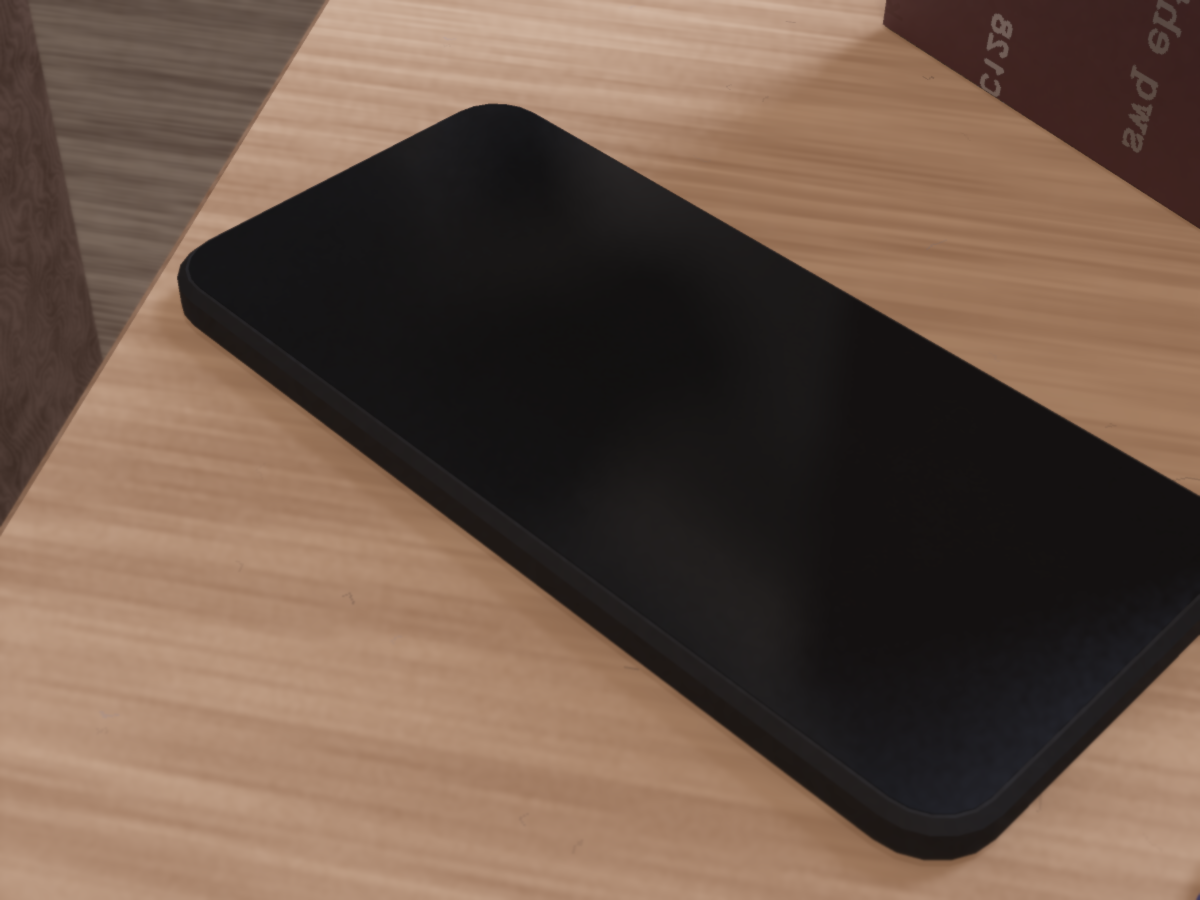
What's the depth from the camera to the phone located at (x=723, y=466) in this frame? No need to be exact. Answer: approx. 26 cm
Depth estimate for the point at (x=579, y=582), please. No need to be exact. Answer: approx. 25 cm
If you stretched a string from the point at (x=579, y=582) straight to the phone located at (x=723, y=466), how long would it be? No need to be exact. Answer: approx. 3 cm
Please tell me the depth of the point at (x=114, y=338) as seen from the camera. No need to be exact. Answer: approx. 137 cm
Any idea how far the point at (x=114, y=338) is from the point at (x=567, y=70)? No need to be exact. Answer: approx. 108 cm
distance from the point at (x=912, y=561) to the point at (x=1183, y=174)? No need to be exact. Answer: approx. 11 cm
